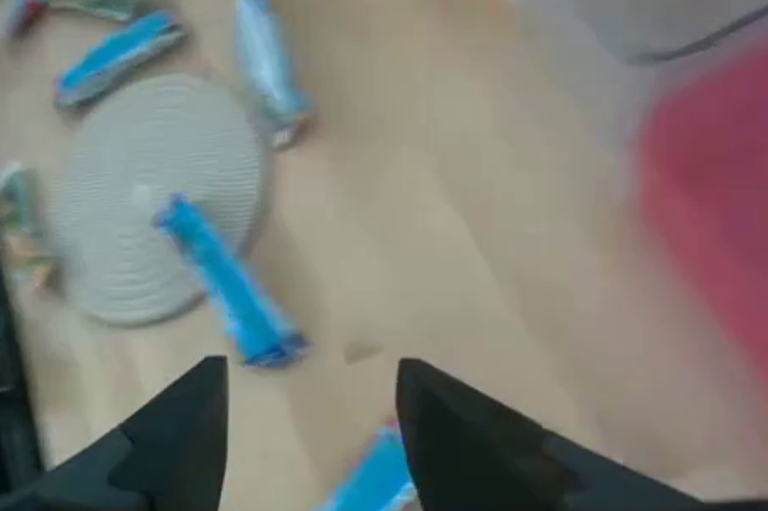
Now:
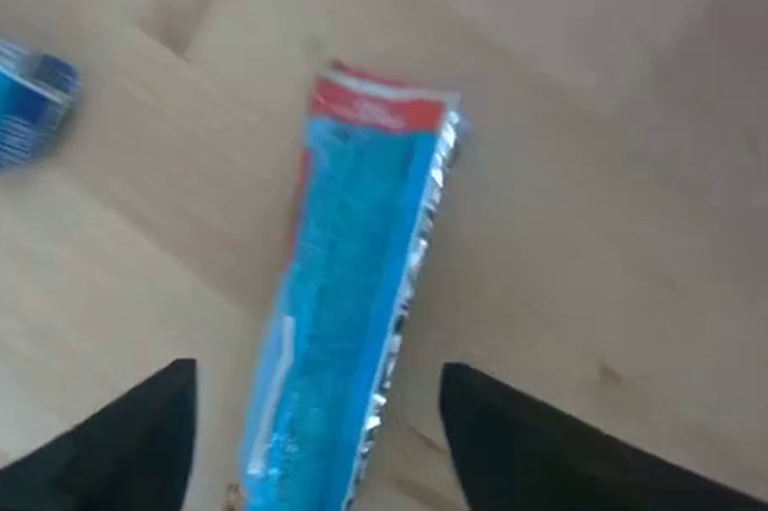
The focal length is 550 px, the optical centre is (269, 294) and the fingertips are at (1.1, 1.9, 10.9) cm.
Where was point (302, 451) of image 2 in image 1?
out of view
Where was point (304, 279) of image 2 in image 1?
[338, 497]
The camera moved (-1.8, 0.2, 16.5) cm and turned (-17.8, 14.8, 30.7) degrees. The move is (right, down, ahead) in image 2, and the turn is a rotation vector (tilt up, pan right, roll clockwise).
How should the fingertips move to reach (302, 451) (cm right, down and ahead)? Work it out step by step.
Match in image 1: out of view, so can't triangulate
Estimated depth: about 12.0 cm
Right of the camera = (x - centre x) * depth / focal length = (302 - 269) * 12.0 / 550 = 0.7 cm
Down from the camera = (y - centre y) * depth / focal length = (451 - 294) * 12.0 / 550 = 3.4 cm
From the fingertips = (right, down, depth) - fingertips = (0.7, 3.4, 12.0) - (1.1, 1.9, 10.9) = (-0.4, 1.5, 1.1) cm
Would the fingertips close on that exact spot? no
